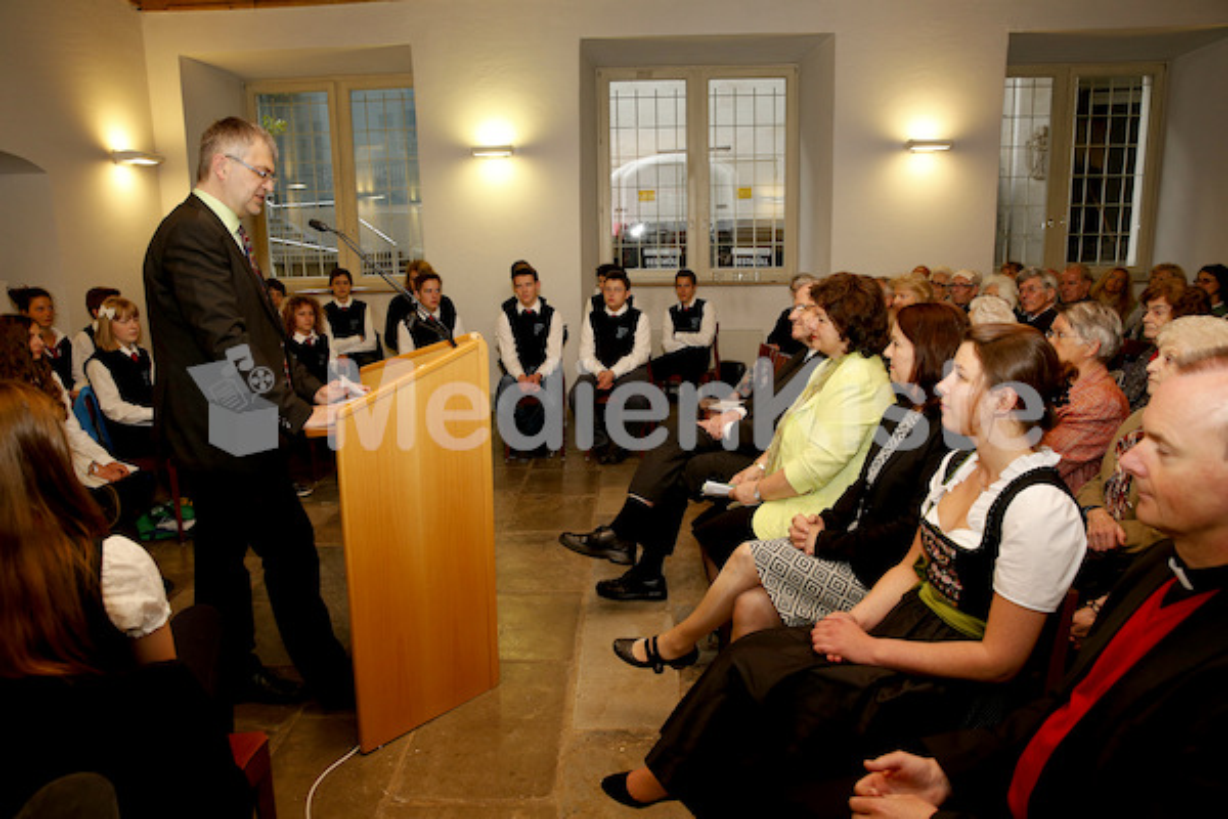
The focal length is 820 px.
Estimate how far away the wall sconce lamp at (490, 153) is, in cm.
681.2
